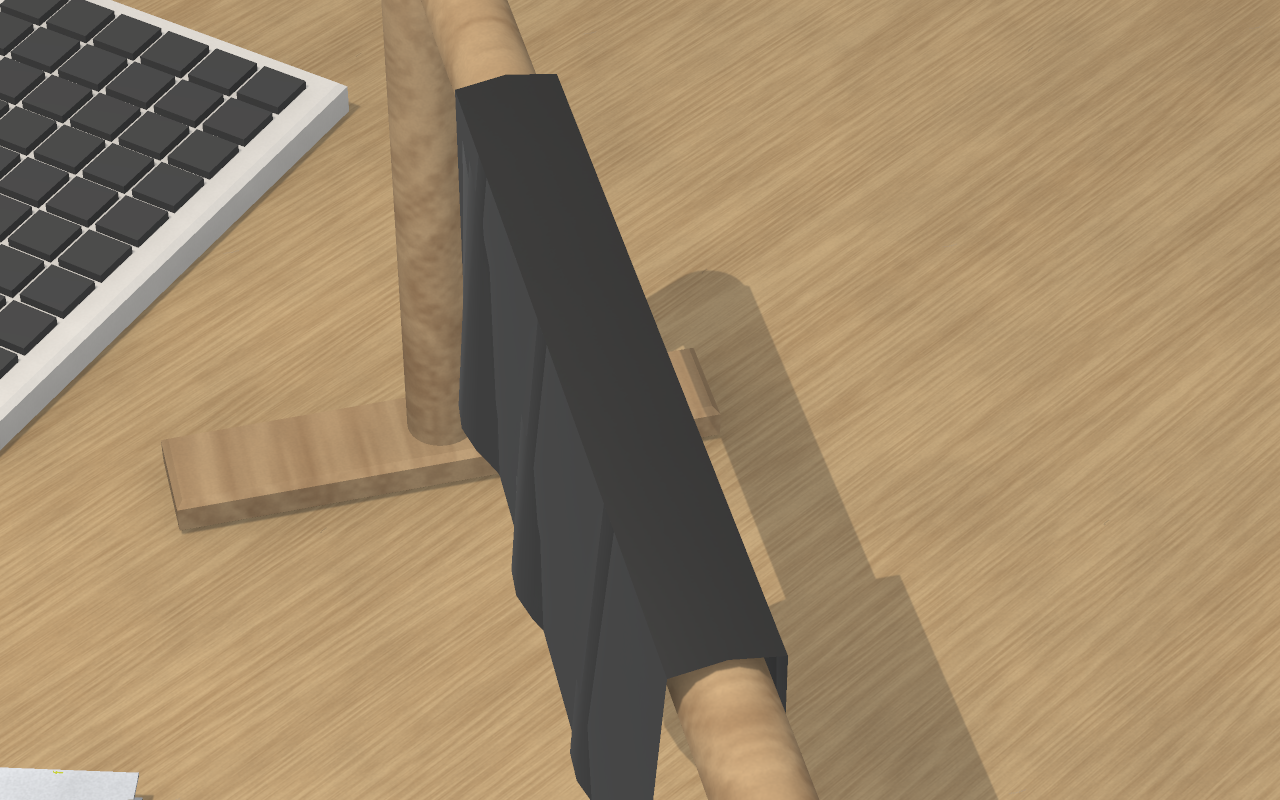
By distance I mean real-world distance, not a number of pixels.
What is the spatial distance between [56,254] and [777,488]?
0.235m

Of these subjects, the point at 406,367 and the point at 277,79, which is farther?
the point at 277,79

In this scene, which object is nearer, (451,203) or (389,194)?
(451,203)

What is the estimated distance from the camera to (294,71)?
1.130 meters

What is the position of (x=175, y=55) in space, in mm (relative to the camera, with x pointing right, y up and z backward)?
(-151, 112, -1131)

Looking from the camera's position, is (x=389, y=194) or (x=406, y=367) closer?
(x=406, y=367)

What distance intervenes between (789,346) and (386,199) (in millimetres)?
144

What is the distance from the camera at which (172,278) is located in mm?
1070

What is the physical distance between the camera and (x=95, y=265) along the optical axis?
1.054 meters

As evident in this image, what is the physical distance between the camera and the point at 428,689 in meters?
0.949

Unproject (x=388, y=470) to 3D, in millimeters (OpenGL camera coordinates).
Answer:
(-72, -20, -997)

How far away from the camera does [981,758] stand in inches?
36.65

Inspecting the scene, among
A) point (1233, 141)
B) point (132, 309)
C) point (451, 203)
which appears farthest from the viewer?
point (1233, 141)

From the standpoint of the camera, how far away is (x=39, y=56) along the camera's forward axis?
1.130m

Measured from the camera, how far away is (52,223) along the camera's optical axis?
1.068m

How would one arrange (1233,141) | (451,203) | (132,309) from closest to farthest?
(451,203), (132,309), (1233,141)

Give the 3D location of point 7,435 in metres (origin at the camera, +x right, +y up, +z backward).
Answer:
(-0.185, -0.010, -1.016)

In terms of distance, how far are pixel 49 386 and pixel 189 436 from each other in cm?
5.2

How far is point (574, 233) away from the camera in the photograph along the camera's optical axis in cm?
75.4

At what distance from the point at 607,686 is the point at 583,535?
0.104ft

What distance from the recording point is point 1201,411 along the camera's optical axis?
1031 mm

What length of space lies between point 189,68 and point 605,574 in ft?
1.551

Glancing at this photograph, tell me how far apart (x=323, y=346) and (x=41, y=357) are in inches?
3.34
